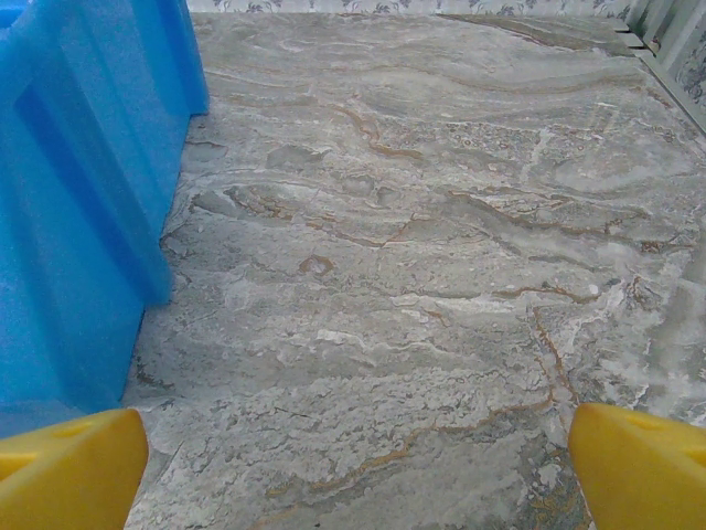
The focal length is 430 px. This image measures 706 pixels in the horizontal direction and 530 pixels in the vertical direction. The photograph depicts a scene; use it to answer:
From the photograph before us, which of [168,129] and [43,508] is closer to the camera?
[43,508]

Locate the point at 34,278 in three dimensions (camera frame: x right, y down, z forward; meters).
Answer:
(-0.072, 0.003, 0.095)

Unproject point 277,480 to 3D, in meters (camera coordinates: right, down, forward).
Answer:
(-0.025, 0.071, 0.141)

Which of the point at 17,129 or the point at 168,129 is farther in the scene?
the point at 168,129

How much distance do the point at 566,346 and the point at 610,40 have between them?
28.9 centimetres

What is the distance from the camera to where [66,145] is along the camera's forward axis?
0.370ft

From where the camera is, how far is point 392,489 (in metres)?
0.140

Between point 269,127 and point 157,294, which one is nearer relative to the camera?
point 157,294

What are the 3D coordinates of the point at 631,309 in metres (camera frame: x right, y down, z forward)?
(0.119, 0.019, 0.184)

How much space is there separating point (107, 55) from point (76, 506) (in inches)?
5.49

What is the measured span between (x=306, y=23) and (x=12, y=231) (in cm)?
31.6

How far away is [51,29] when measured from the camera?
110 mm

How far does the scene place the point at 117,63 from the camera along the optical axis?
15.4cm

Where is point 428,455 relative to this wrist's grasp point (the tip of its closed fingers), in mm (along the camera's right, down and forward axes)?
(24, 30, 53)

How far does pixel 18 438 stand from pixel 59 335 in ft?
0.101

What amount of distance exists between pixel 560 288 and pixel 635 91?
19.1 cm

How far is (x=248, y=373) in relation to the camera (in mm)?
164

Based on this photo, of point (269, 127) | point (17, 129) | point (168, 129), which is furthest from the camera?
point (269, 127)

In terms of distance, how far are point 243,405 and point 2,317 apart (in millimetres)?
83

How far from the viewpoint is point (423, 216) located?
0.215m

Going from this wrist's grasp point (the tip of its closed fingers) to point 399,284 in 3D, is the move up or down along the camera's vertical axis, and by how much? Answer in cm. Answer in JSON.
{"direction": "up", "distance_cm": 2.7}

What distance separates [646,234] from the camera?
21.0 centimetres

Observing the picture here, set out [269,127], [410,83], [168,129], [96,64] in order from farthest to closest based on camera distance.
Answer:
[410,83], [269,127], [168,129], [96,64]

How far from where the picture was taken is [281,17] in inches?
13.80

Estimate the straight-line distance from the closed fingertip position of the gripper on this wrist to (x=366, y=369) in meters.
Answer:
0.073

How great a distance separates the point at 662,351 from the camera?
17.1cm

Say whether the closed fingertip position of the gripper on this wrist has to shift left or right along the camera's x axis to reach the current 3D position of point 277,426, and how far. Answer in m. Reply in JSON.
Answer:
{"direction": "left", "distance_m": 0.028}
